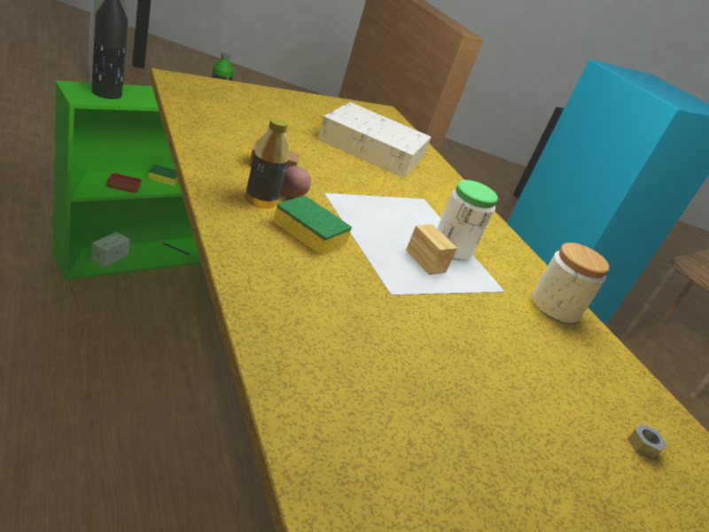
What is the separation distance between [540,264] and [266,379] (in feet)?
2.187

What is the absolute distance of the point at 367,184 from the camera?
123.3 centimetres

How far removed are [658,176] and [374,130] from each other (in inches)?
46.52

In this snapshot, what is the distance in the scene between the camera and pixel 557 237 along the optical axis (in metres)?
2.265

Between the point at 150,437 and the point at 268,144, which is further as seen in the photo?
the point at 150,437

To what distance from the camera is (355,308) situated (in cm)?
87.6

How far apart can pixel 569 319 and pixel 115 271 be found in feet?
5.526

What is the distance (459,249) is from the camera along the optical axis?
3.480 feet

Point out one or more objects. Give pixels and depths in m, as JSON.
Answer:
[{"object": "bottle", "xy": [268, 166], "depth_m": 0.987}, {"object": "ball", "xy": [296, 182], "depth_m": 1.059}, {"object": "nut", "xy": [647, 442], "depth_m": 0.787}, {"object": "block", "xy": [431, 249], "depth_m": 0.999}]

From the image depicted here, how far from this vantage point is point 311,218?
97.8 centimetres

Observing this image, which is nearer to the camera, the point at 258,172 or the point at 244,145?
the point at 258,172

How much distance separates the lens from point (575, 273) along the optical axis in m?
0.960

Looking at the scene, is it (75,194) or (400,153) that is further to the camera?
(75,194)

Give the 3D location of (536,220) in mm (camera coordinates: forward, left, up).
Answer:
(2366, -723, 181)

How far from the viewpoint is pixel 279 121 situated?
3.196 ft

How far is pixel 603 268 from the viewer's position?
0.968 m

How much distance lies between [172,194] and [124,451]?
89.7cm

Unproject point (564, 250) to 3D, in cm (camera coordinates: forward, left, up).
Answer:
(98.0, -34.6, 2.5)
